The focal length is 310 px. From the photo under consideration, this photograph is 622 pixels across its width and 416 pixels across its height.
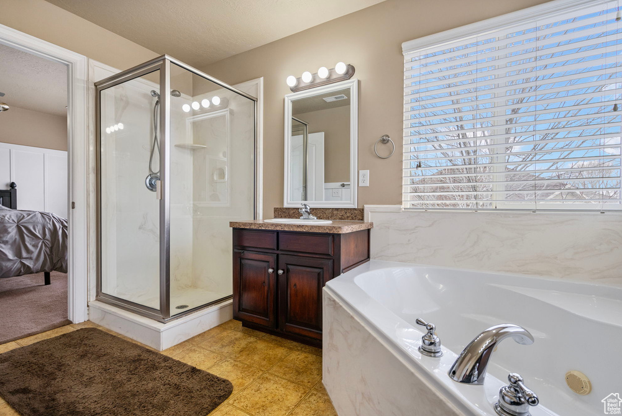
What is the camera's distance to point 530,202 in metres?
1.76

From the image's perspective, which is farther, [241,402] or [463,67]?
[463,67]

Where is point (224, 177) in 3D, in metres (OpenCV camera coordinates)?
(-0.73, -0.26, 2.58)

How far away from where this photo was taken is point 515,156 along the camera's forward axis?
180cm

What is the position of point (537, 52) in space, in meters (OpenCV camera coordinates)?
(1.28, -0.88, 1.74)

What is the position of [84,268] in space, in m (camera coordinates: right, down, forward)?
(-1.76, 0.47, 2.39)

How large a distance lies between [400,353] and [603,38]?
6.38 feet

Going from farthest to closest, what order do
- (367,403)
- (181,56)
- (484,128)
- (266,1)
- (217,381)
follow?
(181,56)
(266,1)
(484,128)
(217,381)
(367,403)

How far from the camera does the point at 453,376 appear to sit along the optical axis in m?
0.72

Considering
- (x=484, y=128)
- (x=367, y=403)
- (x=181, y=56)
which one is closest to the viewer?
(x=367, y=403)

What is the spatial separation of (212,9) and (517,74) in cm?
214

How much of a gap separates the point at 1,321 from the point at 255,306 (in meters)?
1.97

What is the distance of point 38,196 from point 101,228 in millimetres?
3874

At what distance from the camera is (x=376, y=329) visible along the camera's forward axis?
101 centimetres

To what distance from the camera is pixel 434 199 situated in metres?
2.04

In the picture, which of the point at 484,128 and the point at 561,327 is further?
the point at 484,128

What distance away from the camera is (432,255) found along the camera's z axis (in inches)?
79.1

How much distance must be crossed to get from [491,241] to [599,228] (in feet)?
1.59

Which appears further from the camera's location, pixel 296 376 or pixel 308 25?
pixel 308 25

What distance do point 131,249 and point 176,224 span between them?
0.53 meters

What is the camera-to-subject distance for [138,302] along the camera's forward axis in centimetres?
222

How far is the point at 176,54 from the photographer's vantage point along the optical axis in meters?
3.02

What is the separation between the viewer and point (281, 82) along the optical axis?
269 cm
